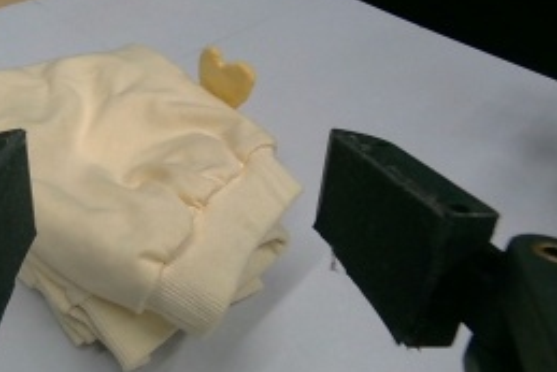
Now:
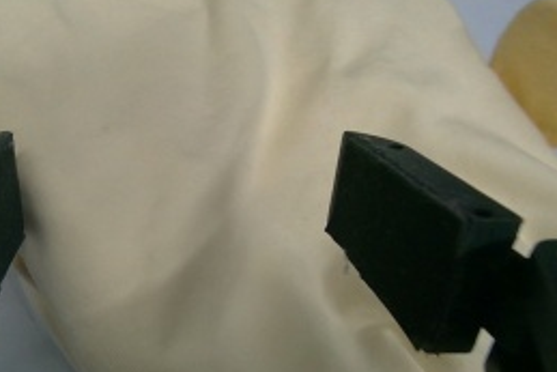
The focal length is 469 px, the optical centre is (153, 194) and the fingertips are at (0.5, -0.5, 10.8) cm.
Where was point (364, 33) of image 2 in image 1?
[128, 80]
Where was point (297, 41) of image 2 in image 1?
[96, 89]
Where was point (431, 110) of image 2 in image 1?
[163, 99]
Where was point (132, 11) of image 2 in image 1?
[7, 86]
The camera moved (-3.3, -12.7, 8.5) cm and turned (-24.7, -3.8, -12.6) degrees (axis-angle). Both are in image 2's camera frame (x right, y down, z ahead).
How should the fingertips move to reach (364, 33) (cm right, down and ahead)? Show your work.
Same point in image 1: (128, 80)
Lens distortion: small
Without the rotation = (128, 80) rotated by (24.7, 3.8, 12.6) degrees = (215, -175)
Disparity in y = -175 − 33 = -208 px
Pixels from centre = -175 − 194 = -369 px
Depth = (focal length × move down − pixels from centre × move ahead) / disparity = (469 × (-12.7) − (-369) × 8.5) / (-208) = (-5956.3 − (-3136.5)) / (-208) = -2819.8 / (-208) = 13.6 cm
Right of the camera = (x − centre x) × depth / focal length = (364 − 153) × 13.6 / 469 = 6.1 cm
Down from the camera = (y − centre y) × depth / focal length = (33 − 194) × 13.6 / 469 = -4.7 cm
Offset = (right, down, depth) − fingertips = (6.1, -4.7, 13.6) − (0.5, -0.5, 10.8) = (5.6, -4.2, 2.8) cm
Between the fingers? no
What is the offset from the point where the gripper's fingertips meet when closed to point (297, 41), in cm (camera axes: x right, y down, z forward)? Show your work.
Same point in image 1: (96, 89)
Lens distortion: small
Without the rotation = (96, 89) rotated by (24.7, 3.8, 12.6) degrees = (174, -170)
Disparity in y = -170 − 41 = -211 px
Pixels from centre = -170 − 194 = -364 px
Depth = (focal length × move down − pixels from centre × move ahead) / disparity = (469 × (-12.7) − (-364) × 8.5) / (-211) = (-5956.3 − (-3094)) / (-211) = -2862.3 / (-211) = 13.6 cm
Right of the camera = (x − centre x) × depth / focal length = (297 − 153) × 13.6 / 469 = 4.2 cm
Down from the camera = (y − centre y) × depth / focal length = (41 − 194) × 13.6 / 469 = -4.4 cm
Offset = (right, down, depth) − fingertips = (4.2, -4.4, 13.6) − (0.5, -0.5, 10.8) = (3.7, -3.9, 2.8) cm
Between the fingers? no
